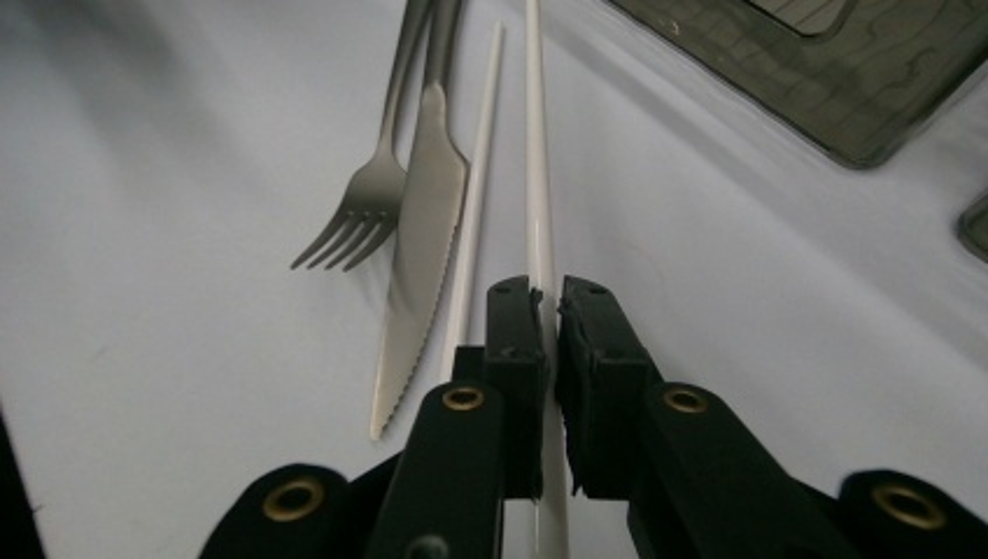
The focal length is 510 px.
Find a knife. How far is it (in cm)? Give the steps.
Pixel: (436, 164)
Endpoints: (401, 217), (454, 226)
Apparent size = sqrt((454 - 401)**2 + (226 - 217)**2) = 54 px
True size ~ 1.8 cm
Depth = focal length * true size / apparent size = 510 * 1.8 / 54 = 17.0 cm
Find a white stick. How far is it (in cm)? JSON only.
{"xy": [457, 322], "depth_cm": 15.7}
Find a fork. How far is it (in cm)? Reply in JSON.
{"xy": [369, 210], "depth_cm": 17.5}
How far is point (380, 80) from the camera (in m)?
0.204
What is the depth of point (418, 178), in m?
0.179
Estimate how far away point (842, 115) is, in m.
0.157
